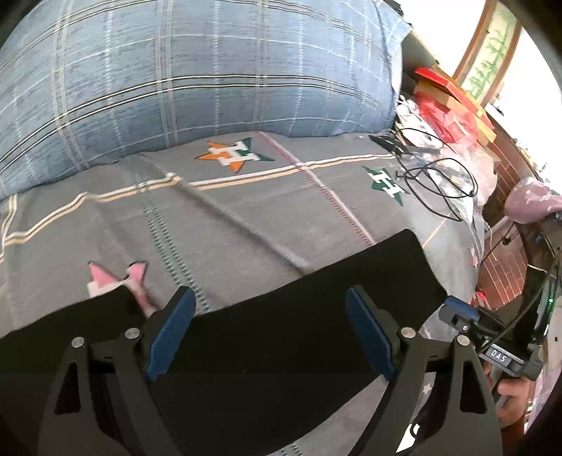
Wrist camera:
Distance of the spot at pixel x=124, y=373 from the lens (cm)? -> approximately 4.5 centimetres
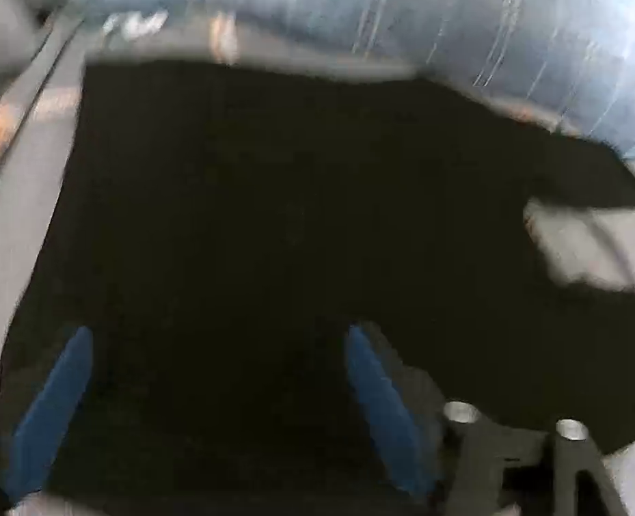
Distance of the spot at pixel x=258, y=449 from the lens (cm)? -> approximately 14.9 centimetres
